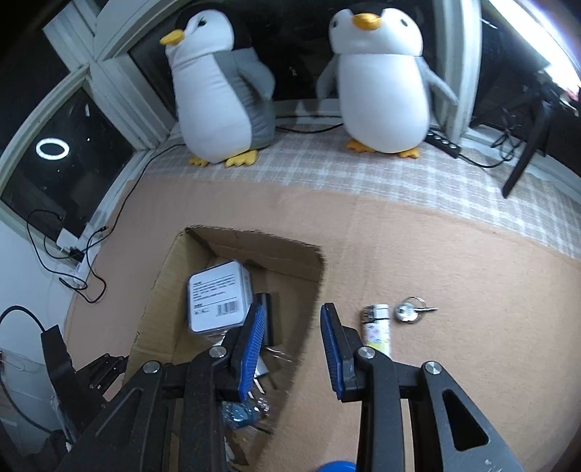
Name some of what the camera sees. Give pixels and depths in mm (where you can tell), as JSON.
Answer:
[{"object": "printed wrapper", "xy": [378, 327], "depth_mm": 180}, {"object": "ring", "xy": [410, 312]}]

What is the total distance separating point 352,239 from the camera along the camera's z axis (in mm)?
233

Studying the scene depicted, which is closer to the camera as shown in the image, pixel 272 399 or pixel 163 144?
pixel 272 399

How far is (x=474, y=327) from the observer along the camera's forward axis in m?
0.156

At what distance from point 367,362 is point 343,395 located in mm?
15

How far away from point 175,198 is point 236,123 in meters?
0.174

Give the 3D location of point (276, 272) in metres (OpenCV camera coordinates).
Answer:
(-0.016, 0.022, 0.234)

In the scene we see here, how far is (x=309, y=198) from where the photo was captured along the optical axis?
10.73 inches

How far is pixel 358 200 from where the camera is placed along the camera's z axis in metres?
0.252

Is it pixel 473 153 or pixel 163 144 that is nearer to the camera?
pixel 473 153

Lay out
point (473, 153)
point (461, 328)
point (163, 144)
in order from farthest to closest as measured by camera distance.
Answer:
point (163, 144) → point (473, 153) → point (461, 328)

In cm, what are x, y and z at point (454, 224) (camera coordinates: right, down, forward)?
(18.5, -3.1, 20.4)

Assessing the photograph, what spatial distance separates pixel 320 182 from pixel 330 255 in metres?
0.108

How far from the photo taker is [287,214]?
0.889ft

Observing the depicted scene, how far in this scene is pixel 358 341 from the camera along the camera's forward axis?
3.34 inches

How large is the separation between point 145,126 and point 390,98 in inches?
24.02

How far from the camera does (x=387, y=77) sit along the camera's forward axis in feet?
0.559

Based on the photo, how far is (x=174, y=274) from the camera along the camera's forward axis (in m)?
0.223
